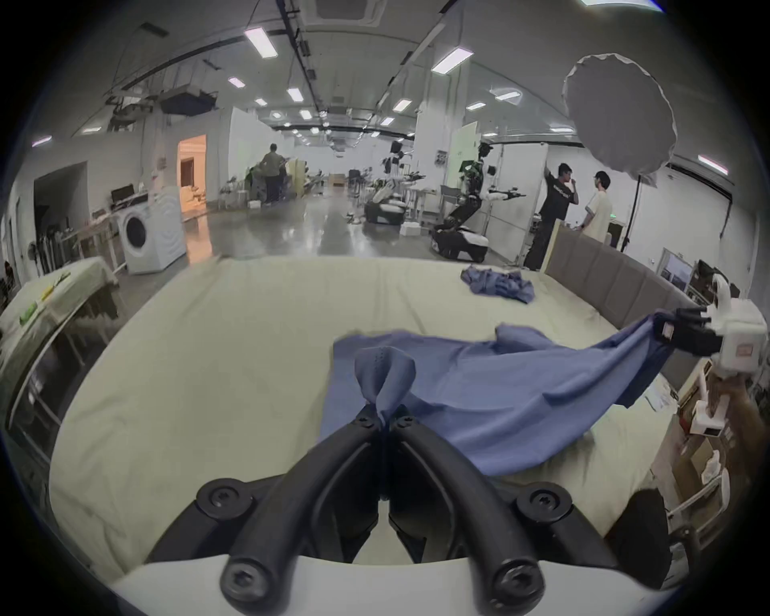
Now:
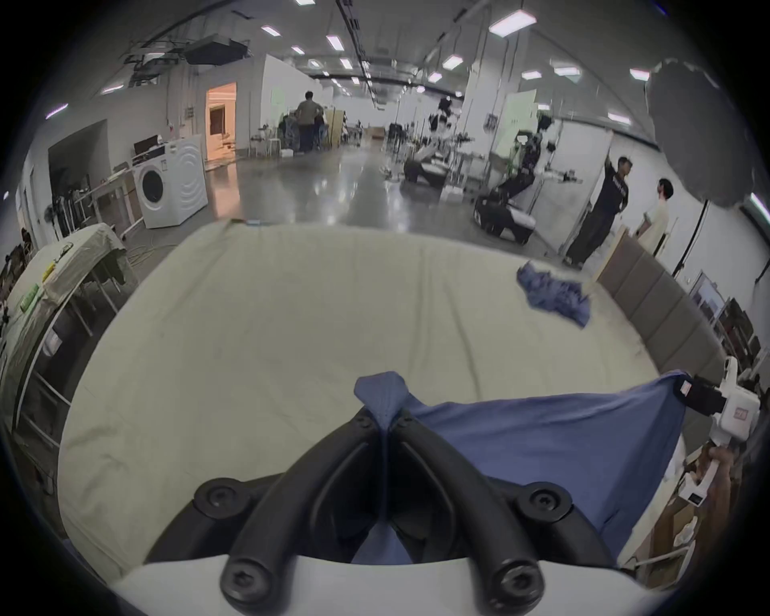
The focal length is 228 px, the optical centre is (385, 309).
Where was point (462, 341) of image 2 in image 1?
[413, 318]
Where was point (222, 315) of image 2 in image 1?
[226, 315]
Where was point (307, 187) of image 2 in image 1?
[276, 236]
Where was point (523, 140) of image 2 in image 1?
[468, 168]
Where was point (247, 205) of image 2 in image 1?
[223, 253]
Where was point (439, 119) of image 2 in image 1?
[392, 161]
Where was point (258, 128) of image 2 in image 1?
[227, 181]
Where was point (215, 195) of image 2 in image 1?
[188, 246]
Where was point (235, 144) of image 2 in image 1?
[205, 196]
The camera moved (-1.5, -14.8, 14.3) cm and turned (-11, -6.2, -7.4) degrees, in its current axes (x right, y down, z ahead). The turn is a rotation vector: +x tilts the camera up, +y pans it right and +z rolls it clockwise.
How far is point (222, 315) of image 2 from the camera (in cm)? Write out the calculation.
Match in image 1: (226, 315)
Lens distortion: too large to triangulate
Depth by eye ≈ 39.8 cm
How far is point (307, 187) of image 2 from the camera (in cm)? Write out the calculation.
Match in image 1: (276, 236)
Lens distortion: too large to triangulate
Depth by eye ≈ 258.3 cm
